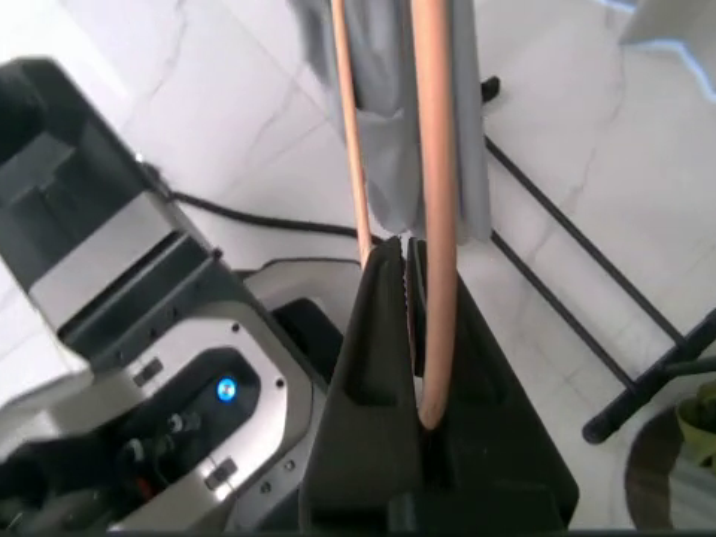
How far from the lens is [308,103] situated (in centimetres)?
121.6

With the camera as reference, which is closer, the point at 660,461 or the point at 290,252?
the point at 660,461

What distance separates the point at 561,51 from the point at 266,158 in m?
0.783

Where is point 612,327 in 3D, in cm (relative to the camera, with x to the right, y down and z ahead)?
(53.2, 12.3, 99.9)

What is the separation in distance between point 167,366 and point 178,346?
0.018 meters

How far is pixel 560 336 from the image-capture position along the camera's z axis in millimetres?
1004

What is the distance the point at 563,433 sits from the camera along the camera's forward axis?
953 mm

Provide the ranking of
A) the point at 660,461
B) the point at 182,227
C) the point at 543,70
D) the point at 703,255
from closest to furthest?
the point at 182,227, the point at 660,461, the point at 703,255, the point at 543,70

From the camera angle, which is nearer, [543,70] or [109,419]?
[109,419]

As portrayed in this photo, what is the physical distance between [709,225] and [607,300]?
11.49 inches

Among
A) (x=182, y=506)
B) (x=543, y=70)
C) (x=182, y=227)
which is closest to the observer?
(x=182, y=506)

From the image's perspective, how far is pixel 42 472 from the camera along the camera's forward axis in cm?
29.0

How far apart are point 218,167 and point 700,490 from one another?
1130 millimetres

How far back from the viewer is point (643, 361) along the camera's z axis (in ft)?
3.195

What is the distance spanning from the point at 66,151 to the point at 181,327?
0.207 meters

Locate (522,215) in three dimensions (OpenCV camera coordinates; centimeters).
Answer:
(37.1, -12.0, 108.4)

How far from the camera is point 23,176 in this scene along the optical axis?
45.0cm

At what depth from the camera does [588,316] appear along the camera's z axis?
3.319 feet

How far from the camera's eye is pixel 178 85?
1260 mm

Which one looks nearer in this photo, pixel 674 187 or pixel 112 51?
pixel 674 187

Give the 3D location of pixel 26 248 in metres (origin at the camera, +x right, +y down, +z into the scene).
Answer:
(-0.304, -0.018, 0.441)

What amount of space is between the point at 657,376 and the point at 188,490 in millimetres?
911

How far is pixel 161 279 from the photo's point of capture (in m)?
0.432
